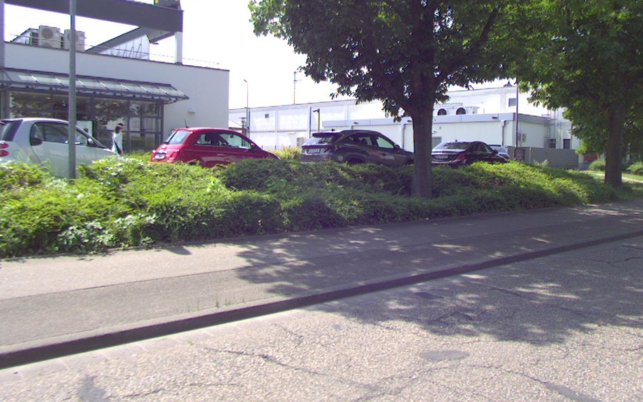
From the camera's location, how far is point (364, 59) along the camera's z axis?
1170 cm

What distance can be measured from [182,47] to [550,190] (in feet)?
62.2

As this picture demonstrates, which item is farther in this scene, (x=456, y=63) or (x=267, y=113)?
(x=267, y=113)

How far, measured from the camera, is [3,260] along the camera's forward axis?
260 inches

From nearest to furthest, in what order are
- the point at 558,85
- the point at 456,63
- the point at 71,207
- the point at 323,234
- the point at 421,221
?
the point at 71,207, the point at 323,234, the point at 421,221, the point at 456,63, the point at 558,85

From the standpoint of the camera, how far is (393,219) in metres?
11.5

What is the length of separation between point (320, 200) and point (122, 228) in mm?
3670

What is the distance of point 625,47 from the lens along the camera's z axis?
19475 millimetres

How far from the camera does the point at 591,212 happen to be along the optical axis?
15171 mm

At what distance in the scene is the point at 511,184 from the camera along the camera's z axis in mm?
15721

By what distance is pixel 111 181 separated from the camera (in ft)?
29.7

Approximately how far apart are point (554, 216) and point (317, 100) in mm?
53831

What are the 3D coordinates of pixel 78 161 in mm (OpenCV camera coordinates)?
(-5001, -793, 11050)

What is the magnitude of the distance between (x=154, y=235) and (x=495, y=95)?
45925 mm

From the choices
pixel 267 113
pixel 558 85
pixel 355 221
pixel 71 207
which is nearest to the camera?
pixel 71 207

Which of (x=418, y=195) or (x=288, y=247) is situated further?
(x=418, y=195)

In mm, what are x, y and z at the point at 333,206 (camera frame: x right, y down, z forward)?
(227, 92, 10715)

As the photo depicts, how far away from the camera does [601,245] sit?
1044cm

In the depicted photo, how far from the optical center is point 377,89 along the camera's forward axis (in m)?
13.7

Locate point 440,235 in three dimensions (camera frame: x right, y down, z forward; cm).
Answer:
(216, 60, 1005)

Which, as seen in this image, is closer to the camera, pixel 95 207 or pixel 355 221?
pixel 95 207

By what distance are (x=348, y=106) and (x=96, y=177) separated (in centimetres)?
5409

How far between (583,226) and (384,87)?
552cm
